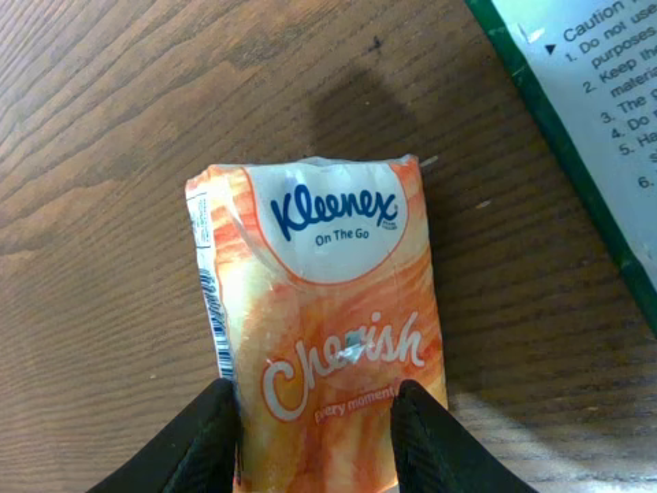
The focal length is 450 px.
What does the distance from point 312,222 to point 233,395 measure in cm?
3.7

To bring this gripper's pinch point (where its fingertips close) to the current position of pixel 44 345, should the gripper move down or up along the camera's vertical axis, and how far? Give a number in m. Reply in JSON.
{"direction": "down", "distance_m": 0.021}

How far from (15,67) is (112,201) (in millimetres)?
113

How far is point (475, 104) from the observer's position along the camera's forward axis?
10.9 centimetres

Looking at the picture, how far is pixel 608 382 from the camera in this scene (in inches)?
3.88

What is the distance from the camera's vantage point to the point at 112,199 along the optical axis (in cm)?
19.2

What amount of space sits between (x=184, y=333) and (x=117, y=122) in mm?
95

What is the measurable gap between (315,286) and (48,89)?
0.673 feet

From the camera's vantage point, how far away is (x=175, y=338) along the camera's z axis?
6.92 inches

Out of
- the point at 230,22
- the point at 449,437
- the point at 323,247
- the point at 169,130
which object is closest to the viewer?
the point at 449,437

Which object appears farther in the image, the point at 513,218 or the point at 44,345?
the point at 44,345

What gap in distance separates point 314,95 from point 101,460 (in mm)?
204

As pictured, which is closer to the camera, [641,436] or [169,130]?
[641,436]

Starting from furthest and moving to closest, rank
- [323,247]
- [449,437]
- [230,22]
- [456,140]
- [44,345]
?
[44,345]
[230,22]
[456,140]
[323,247]
[449,437]

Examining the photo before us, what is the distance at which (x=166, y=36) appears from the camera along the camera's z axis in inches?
6.52

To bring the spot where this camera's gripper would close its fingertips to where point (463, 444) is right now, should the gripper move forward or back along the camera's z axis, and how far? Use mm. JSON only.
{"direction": "back", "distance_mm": 29}

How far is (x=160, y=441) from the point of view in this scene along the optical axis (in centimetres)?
6.7

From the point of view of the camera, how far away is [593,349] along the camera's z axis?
10.0cm

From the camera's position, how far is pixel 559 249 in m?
0.102

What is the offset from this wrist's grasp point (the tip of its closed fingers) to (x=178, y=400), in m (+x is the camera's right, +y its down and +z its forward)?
(-0.056, 0.029, 0.083)

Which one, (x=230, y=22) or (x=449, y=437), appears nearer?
(x=449, y=437)

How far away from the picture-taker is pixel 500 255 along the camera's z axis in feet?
0.355

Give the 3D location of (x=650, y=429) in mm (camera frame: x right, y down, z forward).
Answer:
(68, 38, 95)

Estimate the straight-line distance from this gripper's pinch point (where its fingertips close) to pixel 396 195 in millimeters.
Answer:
49

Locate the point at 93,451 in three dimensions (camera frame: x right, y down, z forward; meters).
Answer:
(-0.119, 0.104, 0.218)

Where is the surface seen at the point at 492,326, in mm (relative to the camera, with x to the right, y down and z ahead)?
(40, 20, 111)

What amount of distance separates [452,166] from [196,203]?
0.064m
